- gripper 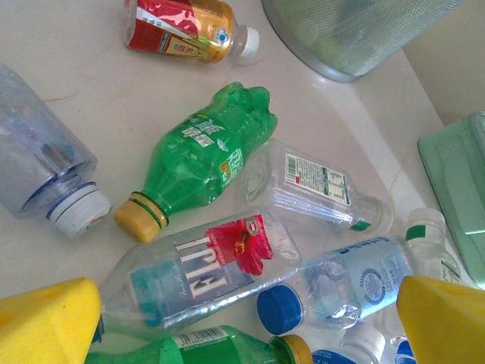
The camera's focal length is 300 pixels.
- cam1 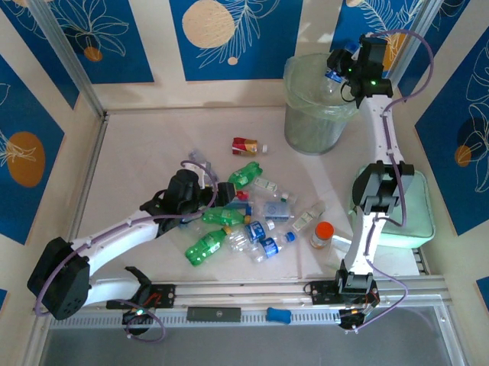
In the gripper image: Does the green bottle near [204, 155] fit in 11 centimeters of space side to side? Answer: Yep
